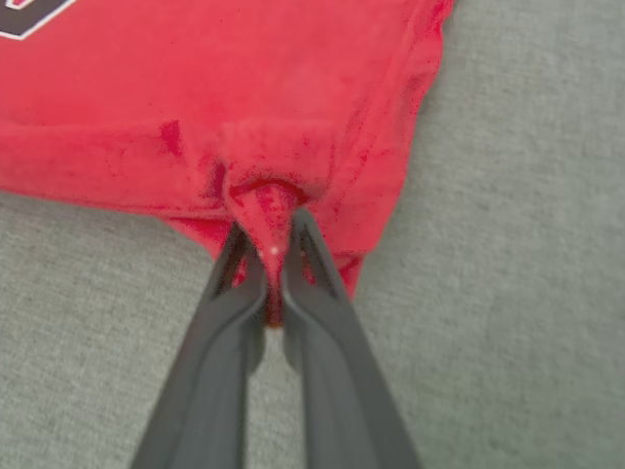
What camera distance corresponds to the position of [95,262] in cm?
16.5

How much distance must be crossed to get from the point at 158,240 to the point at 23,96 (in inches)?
3.15

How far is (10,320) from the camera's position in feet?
0.53

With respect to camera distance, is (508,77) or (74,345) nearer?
(74,345)

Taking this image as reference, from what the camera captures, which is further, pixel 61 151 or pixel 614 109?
pixel 614 109

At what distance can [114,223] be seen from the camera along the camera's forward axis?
169mm

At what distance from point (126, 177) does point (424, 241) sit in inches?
3.81

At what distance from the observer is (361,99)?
17.4 centimetres

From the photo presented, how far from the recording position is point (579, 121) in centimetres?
18.4

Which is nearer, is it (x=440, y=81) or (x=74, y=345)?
(x=74, y=345)

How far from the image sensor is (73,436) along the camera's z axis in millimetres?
150

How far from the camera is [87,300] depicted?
16.1cm

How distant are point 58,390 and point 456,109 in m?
0.16

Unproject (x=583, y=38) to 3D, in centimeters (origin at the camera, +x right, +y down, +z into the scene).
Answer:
(10.5, -7.7, 19.8)

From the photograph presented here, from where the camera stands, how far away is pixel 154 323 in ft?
0.52

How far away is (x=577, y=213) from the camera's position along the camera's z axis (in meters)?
0.17

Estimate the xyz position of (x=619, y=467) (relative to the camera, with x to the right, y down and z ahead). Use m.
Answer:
(0.084, 0.064, 0.149)

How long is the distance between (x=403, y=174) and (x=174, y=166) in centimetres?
7.3

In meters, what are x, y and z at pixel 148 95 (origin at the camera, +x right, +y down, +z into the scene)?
(-0.060, -0.051, 0.178)

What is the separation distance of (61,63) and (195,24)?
0.06 metres

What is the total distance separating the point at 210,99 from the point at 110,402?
0.10m
